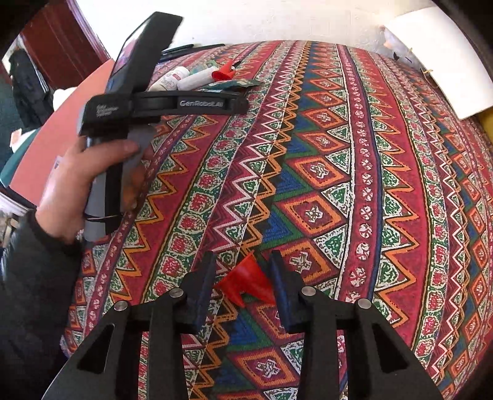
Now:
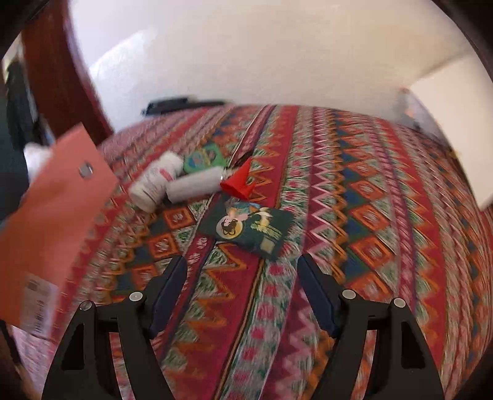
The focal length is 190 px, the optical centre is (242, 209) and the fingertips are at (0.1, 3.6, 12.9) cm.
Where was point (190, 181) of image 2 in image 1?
[193, 76]
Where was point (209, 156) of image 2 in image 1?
[208, 66]
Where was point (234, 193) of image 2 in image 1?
[221, 77]
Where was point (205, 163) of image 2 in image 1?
[205, 68]
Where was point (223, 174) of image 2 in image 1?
[215, 69]
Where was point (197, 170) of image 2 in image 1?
[198, 72]
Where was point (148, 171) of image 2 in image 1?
[164, 76]
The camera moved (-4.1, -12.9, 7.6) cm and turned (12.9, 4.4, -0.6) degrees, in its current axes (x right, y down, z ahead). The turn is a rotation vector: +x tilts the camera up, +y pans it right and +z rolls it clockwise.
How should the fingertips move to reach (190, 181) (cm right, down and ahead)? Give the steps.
In image 1: (193, 76)
Lens distortion: too large to triangulate
Estimated depth ≈ 21.4 cm
Right of the camera ≈ -6.1 cm
Down from the camera ≈ -3.2 cm
Offset = (right, down, depth) - fingertips = (-6.1, -3.2, 21.4) - (0.1, 3.6, 12.9) = (-6.2, -6.8, 8.5) cm
Between the fingers? no
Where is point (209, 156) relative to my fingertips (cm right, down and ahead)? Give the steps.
In image 1: (208, 66)
Lens distortion: too large to triangulate
Estimated depth ≈ 25.2 cm
Right of the camera ≈ -4.6 cm
Down from the camera ≈ -7.3 cm
Offset = (right, down, depth) - fingertips = (-4.6, -7.3, 25.2) - (0.1, 3.6, 12.9) = (-4.7, -10.9, 12.3) cm
Between the fingers? no
